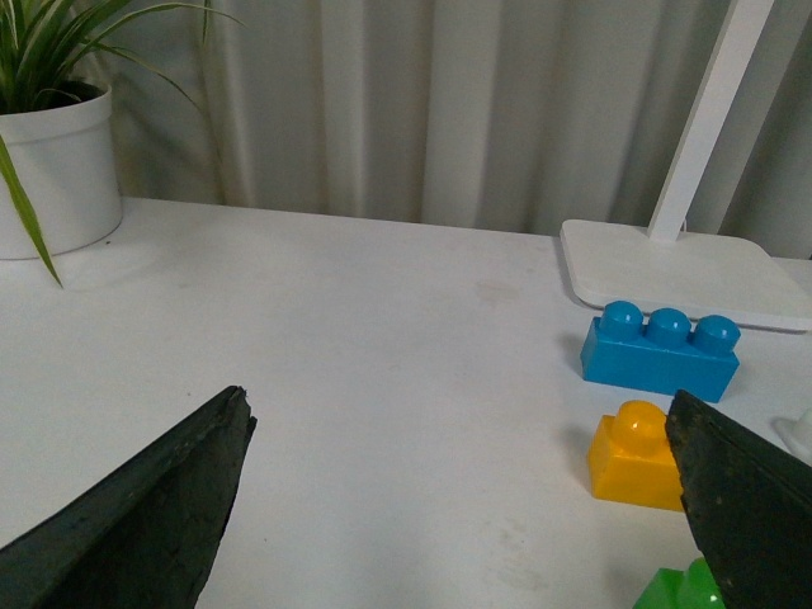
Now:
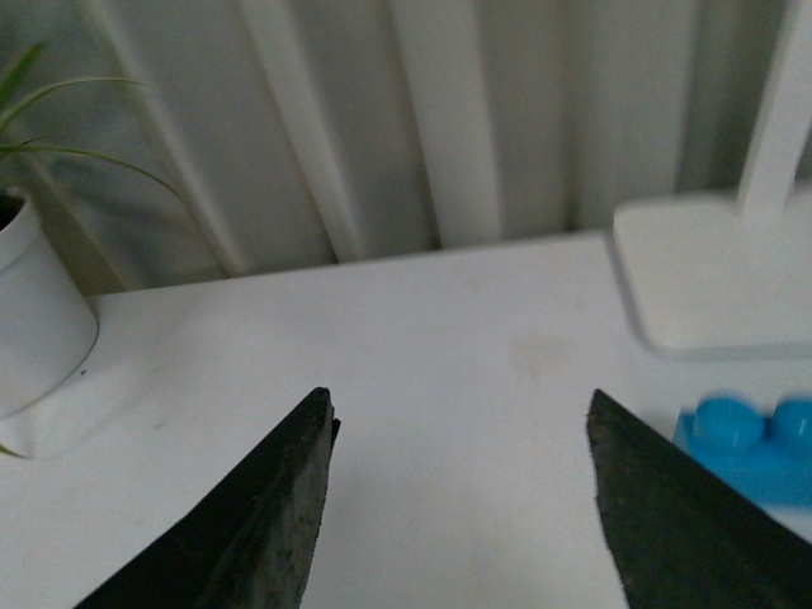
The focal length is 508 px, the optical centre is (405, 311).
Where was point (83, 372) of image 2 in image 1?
[107, 242]
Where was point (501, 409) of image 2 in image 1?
[465, 317]
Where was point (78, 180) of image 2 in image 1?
[134, 93]
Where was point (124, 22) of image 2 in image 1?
out of view
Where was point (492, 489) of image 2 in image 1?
[454, 357]
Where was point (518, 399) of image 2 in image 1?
[478, 313]
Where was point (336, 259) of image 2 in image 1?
[336, 216]
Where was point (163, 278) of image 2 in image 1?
[176, 200]
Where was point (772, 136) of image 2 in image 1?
[678, 176]
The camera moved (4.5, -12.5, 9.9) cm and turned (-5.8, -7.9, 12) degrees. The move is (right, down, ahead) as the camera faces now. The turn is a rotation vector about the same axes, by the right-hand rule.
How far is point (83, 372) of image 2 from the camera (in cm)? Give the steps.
Same point in image 1: (107, 242)
Lens distortion: small
Corrected for the turn = (107, 242) rotated by (5.8, 7.9, -12) degrees = (179, 249)
Shift in y = 249 - 372 = -123 px
Pixels from centre = 249 - 311 = -62 px
Depth = (focal length × move down - pixels from centre × move ahead) / shift = (508 × (-12.5) - (-62) × 9.9) / (-123) = (-6350 - (-613.8)) / (-123) = -5736.2 / (-123) = 46.6 cm
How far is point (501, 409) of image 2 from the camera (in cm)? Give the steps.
Same point in image 1: (465, 317)
Lens distortion: small
Corrected for the turn = (465, 317) rotated by (5.8, 7.9, -12) degrees = (532, 245)
Shift in y = 245 - 409 = -164 px
Pixels from centre = 245 - 311 = -66 px
Depth = (focal length × move down - pixels from centre × move ahead) / shift = (508 × (-12.5) - (-66) × 9.9) / (-164) = (-6350 - (-653.4)) / (-164) = -5696.6 / (-164) = 34.7 cm
